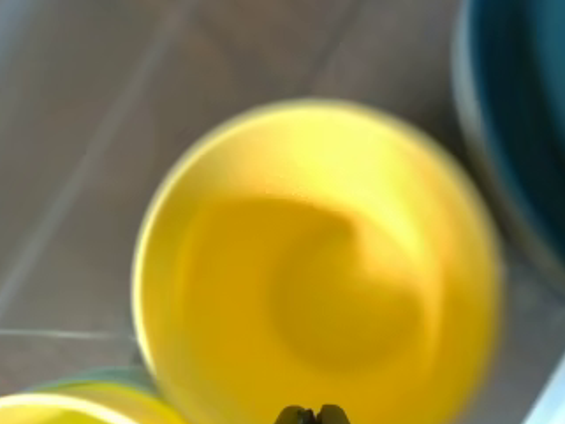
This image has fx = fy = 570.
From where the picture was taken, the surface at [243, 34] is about 25 centimetres away.
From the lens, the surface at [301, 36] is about 24 centimetres away.
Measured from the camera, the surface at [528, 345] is 21 centimetres away.
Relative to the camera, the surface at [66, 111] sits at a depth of 26 centimetres.
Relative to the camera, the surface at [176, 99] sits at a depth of 25 centimetres.
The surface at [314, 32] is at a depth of 24 centimetres.
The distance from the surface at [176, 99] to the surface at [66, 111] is 5 centimetres.
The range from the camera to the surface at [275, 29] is 25 centimetres.
